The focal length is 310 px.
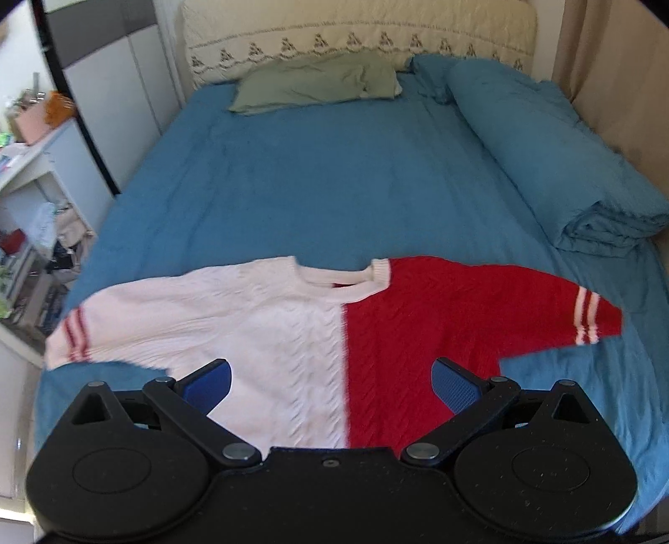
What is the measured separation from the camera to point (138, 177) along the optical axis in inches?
31.36

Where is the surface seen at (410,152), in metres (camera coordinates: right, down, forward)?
(0.223, -0.395, 0.806)

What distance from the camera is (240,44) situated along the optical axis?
1.076 meters

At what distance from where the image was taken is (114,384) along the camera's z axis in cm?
45.5

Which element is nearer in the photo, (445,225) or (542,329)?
(542,329)

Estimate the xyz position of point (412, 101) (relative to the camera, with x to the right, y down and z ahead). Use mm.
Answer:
(311, -738, 1021)

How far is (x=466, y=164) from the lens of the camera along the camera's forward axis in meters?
0.767

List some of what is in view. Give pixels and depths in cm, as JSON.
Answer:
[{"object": "blue sheet", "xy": [314, 180], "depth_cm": 74.3}, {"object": "sweater", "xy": [335, 335], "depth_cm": 49.0}]

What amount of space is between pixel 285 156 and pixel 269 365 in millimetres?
606

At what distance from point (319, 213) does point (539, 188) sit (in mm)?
527

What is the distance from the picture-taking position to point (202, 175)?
787 mm

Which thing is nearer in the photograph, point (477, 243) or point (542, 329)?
point (542, 329)

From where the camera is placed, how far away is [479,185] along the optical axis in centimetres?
70.8

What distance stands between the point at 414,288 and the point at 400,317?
0.208ft

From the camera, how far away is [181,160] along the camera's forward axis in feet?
2.748

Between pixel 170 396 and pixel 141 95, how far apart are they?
160.1 centimetres

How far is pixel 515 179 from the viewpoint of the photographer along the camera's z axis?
0.675 m
